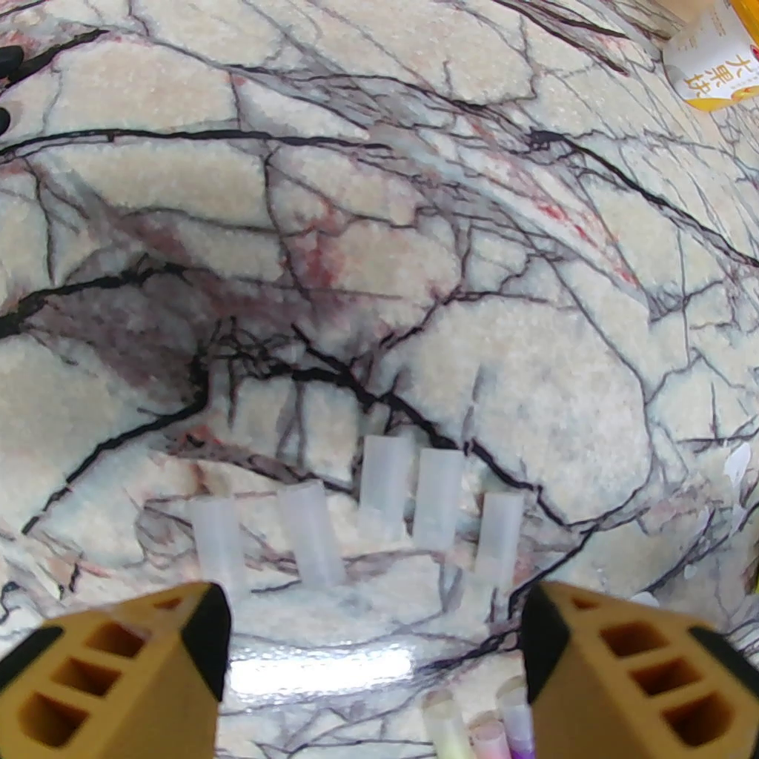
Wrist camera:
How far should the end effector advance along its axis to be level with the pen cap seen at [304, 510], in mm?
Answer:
63 millimetres
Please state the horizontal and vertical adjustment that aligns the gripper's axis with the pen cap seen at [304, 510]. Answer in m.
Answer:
0.017 metres left, 0.036 metres down
